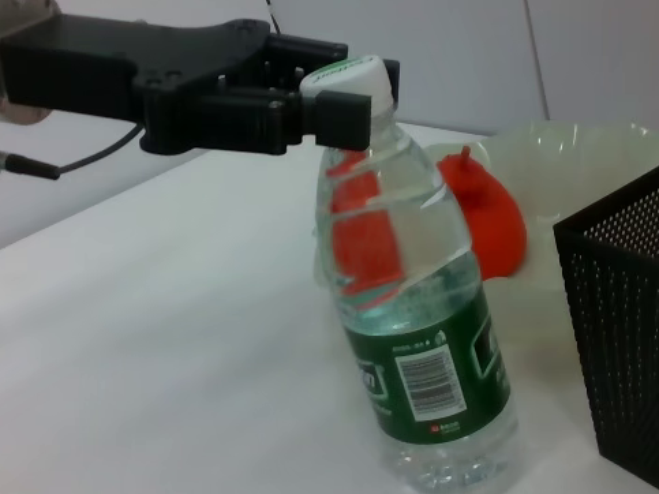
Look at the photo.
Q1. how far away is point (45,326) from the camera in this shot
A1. Approximately 64.9 cm.

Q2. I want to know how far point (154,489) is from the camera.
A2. Somewhere near 42.6 cm.

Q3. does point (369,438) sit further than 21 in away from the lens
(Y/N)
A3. N.

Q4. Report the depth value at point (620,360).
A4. Close to 30.6 cm.

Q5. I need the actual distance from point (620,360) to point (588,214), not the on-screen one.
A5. That's roughly 5.5 cm.

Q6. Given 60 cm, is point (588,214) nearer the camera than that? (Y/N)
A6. Y.

